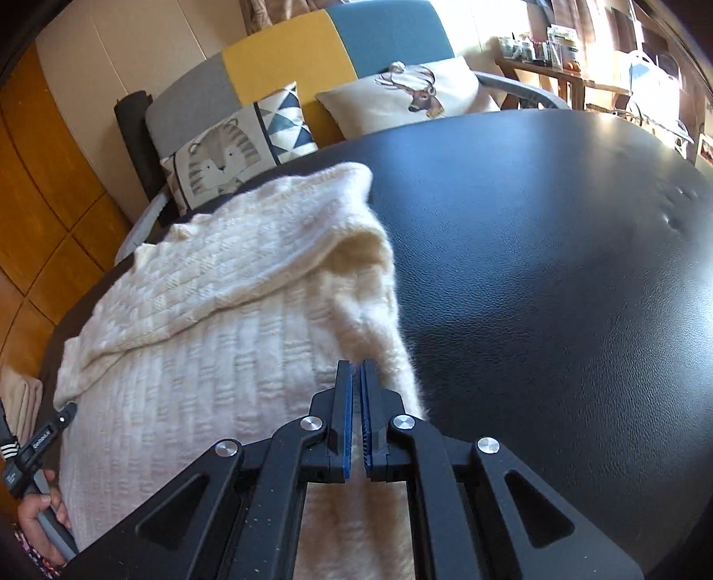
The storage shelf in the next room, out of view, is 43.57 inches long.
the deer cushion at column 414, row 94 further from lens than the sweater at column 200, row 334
yes

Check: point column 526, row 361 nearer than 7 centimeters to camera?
no

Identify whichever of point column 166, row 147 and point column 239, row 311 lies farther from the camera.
point column 166, row 147

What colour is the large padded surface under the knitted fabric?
The padded surface is black.

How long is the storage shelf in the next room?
The storage shelf is 43.57 inches long.

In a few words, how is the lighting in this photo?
Indoor light, brightest at upper right

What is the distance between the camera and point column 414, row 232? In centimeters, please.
20.6 centimeters

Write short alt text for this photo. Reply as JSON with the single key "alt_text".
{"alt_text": "A gripper's two dark fingers over a cream knitted item on a large padded surface, with patterned cushions behind."}

